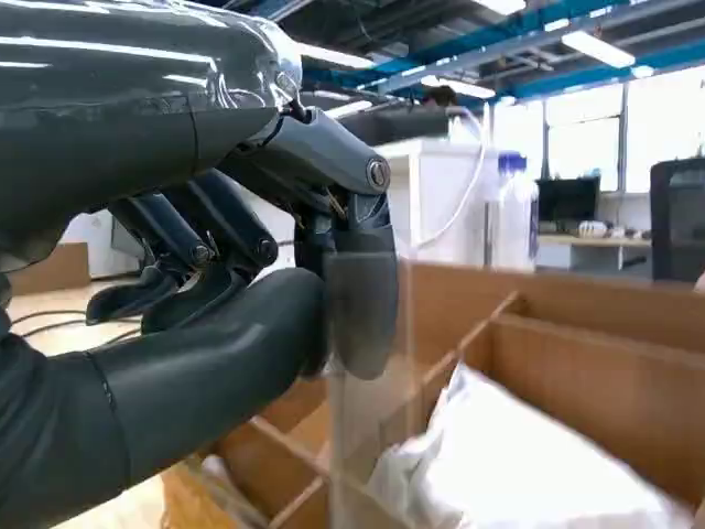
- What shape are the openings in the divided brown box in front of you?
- The openings are rectangular.
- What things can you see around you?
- I can see a dark robotic hand, a brown box with dividers, a white bag, a clear bottle, a monitor on a desk, a chair, windows and ceiling lights.
- please estimate depth for the white bag located at (488, 464)
(Unit: mm) Tell me briefly.
- That's 138 millimetres.
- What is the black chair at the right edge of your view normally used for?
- Sitting on
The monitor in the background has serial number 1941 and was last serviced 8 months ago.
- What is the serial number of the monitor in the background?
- The monitor's serial number is 1941.
- Depth order question: does the surface at (478, 405) come after the surface at (400, 135) going away from the camera?
- no
